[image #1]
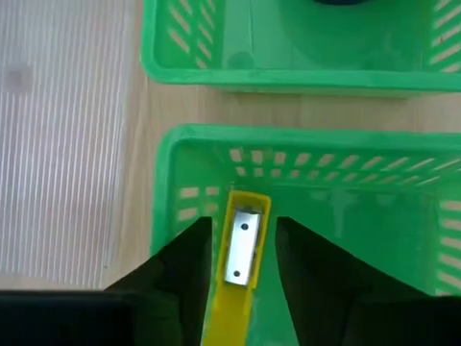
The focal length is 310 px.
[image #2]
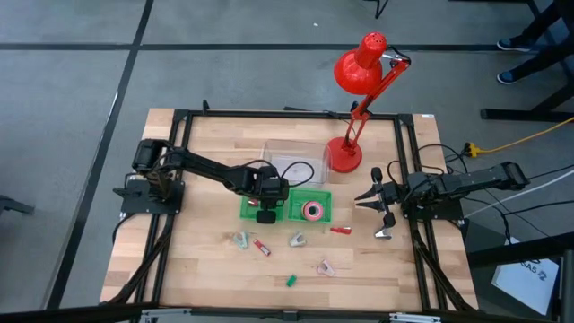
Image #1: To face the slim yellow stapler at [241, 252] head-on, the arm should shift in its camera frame down.
